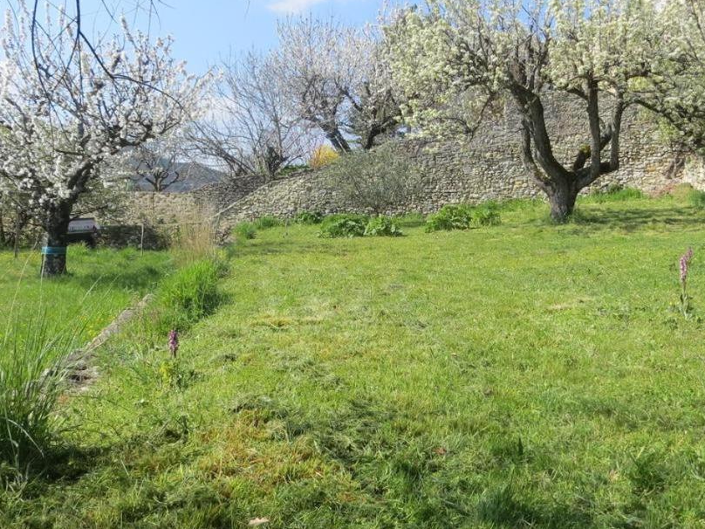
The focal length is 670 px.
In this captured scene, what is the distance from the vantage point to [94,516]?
269cm

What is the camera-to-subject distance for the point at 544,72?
15663 millimetres

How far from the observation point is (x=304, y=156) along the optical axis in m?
34.7

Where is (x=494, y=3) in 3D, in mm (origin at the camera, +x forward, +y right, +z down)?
(16188, 3541, -6539)

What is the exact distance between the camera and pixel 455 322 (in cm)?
605

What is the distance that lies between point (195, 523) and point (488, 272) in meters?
7.19

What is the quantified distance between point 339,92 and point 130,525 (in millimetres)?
29935

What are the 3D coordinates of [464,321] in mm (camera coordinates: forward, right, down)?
(6077, 1038, 525)

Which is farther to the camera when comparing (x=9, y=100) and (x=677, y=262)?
(x=9, y=100)

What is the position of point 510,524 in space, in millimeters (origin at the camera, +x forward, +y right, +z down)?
(2556, 616, 1005)

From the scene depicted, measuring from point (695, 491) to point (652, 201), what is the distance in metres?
18.2

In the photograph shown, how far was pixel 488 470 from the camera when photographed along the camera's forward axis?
302 centimetres

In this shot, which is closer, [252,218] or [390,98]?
[252,218]

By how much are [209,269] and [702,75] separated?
11.9 meters

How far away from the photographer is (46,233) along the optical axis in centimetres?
1244

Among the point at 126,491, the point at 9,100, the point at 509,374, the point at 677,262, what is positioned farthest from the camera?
the point at 9,100

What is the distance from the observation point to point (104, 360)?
490 cm

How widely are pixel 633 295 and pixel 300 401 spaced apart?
440 cm

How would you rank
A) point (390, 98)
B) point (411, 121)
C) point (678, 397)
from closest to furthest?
point (678, 397)
point (411, 121)
point (390, 98)

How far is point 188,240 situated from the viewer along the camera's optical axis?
11703 mm

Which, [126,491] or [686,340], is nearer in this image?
[126,491]

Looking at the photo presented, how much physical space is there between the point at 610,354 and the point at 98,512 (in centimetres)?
349

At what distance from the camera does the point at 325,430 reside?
3.46 m
